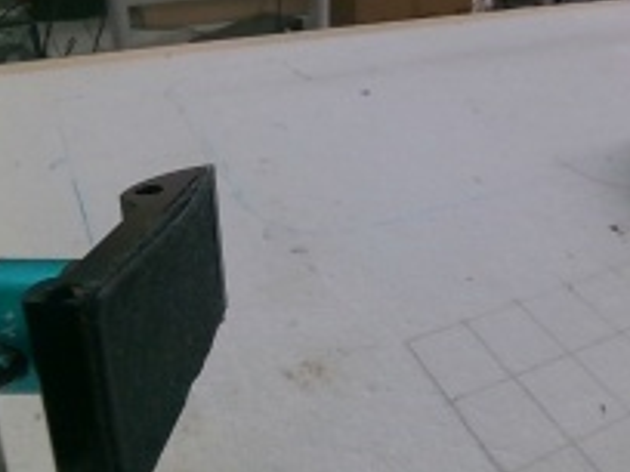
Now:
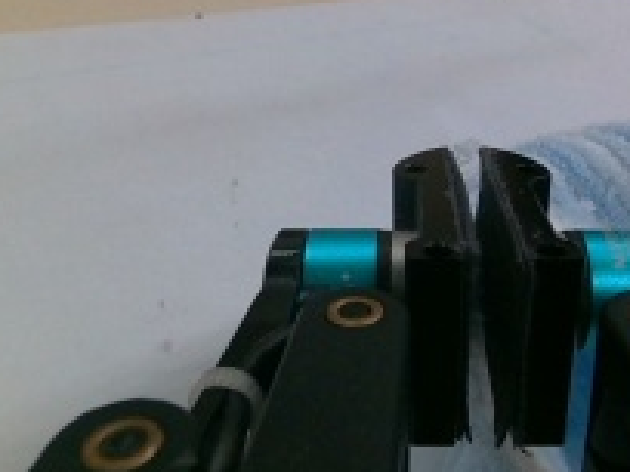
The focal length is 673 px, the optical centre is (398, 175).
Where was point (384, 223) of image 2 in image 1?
[598, 83]
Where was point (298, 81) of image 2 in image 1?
[533, 41]
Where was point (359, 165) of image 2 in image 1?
[579, 66]
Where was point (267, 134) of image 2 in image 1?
[521, 57]
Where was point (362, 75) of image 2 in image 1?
[573, 37]
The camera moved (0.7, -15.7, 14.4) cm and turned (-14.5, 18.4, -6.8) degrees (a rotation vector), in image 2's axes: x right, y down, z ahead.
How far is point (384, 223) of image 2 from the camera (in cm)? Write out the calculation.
Same point in image 1: (598, 83)
Lens distortion: small
Without the rotation = (598, 83) rotated by (14.5, -18.4, 6.8) degrees = (401, -80)
Parallax in y = -80 - 223 = -303 px
Pixels from centre = -80 - 175 = -255 px
Depth = (focal length · move down - pixels from centre · move ahead) / parallax = (673 · (-15.7) - (-255) · 14.4) / (-303) = (-10566.1 - (-3672)) / (-303) = -6894.1 / (-303) = 22.8 cm
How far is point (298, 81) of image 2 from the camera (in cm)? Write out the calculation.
Same point in image 1: (533, 41)
Lens distortion: small
Without the rotation = (533, 41) rotated by (14.5, -18.4, 6.8) degrees = (343, -141)
Parallax in y = -141 - 81 = -222 px
Pixels from centre = -141 - 175 = -316 px
Depth = (focal length · move down - pixels from centre · move ahead) / parallax = (673 · (-15.7) - (-316) · 14.4) / (-222) = (-10566.1 - (-4550.4)) / (-222) = -6015.7 / (-222) = 27.1 cm
